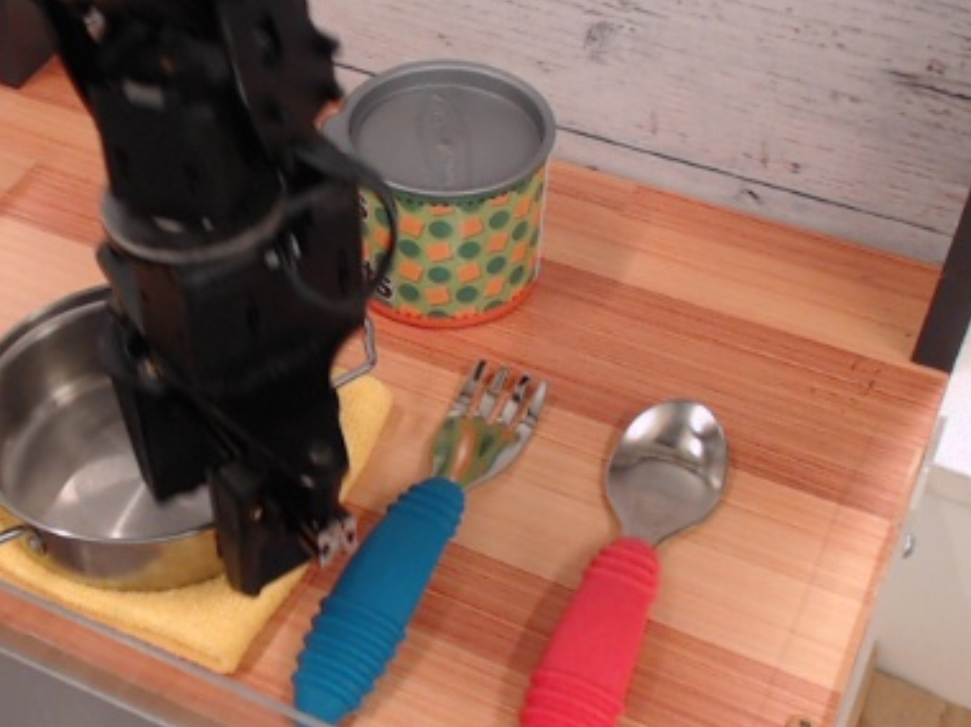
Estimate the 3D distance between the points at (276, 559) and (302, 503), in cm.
4.0
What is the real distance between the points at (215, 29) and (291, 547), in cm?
13.5
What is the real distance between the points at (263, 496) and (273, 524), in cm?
1.1
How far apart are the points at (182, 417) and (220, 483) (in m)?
0.052
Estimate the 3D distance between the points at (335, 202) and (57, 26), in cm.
7.2
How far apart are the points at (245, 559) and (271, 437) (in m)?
0.040
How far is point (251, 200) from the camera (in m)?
0.328
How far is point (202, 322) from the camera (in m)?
0.337
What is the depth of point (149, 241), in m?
0.321
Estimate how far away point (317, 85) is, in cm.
32.5
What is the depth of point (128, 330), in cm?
38.9
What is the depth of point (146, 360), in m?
0.386
